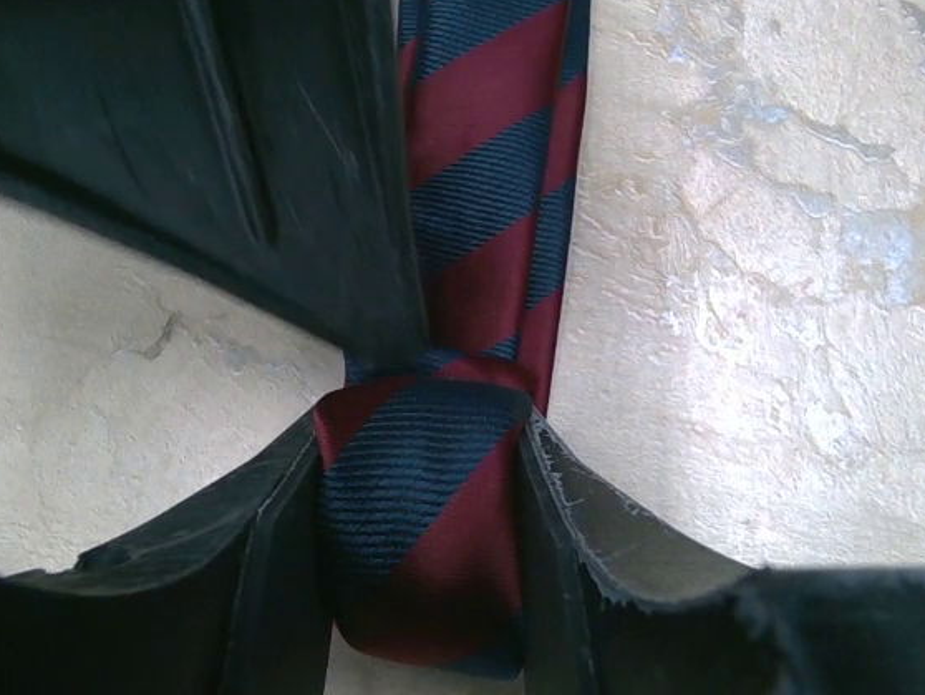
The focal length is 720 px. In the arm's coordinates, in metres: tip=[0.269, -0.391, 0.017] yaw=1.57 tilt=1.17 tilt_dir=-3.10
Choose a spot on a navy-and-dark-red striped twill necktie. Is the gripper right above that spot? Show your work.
Navy-and-dark-red striped twill necktie: pixel (418, 425)
Going straight down, the gripper lands at: (429, 417)
Gap right in the image ≈ 0.001 m
Gap up in the image ≈ -0.005 m
Image right, in the arm's axes = (cos(yaw), sin(yaw)) = (cos(1.57), sin(1.57)) = (0.001, 1.000)
Image up, in the arm's axes = (-sin(yaw), cos(yaw)) = (-1.000, 0.001)
Move = gap right * image right + gap up * image up = 0.001 * (0.001, 1.000) + (-0.005) * (-1.000, 0.001) = (0.005, 0.001) m
New position = tip + move = (0.269, -0.391) + (0.005, 0.001) = (0.274, -0.390) m
Length of the move = sqrt(0.005^2 + 0.001^2) = 0.005 m
Lined up (within 0.02 m)? 0.005 < 0.02, so yes
